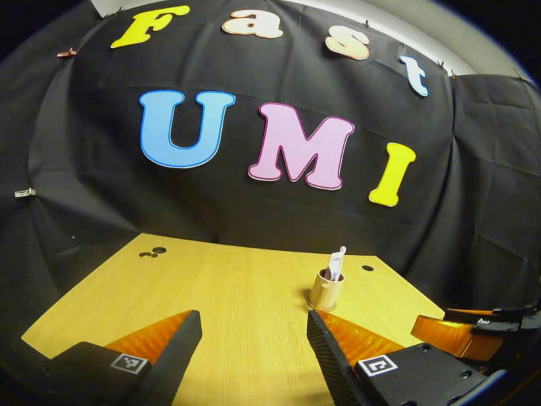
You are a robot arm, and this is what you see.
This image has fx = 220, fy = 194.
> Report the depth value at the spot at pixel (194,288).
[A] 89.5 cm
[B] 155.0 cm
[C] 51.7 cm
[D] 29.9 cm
[C] 51.7 cm
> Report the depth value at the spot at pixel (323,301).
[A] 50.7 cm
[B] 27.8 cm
[A] 50.7 cm
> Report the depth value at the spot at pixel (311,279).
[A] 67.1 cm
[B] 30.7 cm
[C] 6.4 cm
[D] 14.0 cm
[A] 67.1 cm
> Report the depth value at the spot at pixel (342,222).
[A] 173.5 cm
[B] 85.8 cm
[B] 85.8 cm
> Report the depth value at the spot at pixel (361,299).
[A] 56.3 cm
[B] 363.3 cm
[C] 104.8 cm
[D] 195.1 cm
[A] 56.3 cm
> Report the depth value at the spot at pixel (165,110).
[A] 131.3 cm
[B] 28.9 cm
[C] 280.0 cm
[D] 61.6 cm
[D] 61.6 cm
